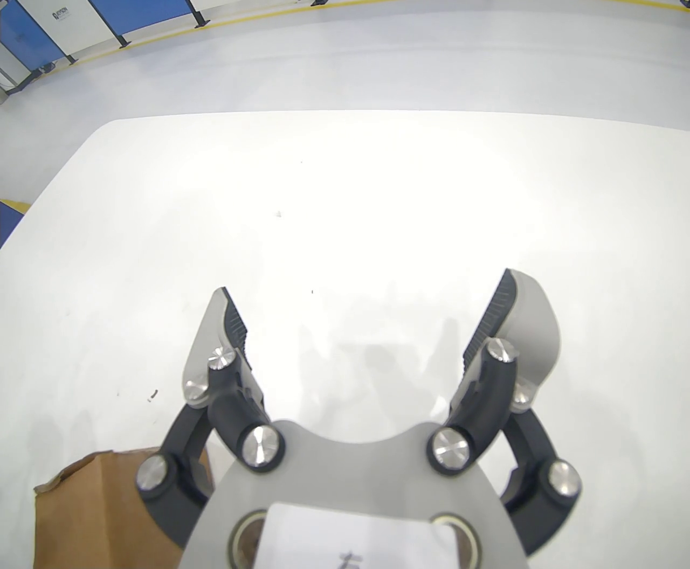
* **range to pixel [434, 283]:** 22.4 cm
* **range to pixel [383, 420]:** 18.3 cm
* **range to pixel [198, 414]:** 7.9 cm
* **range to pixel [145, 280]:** 27.9 cm
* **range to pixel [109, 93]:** 239.1 cm
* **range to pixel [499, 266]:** 22.1 cm
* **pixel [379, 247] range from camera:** 24.9 cm
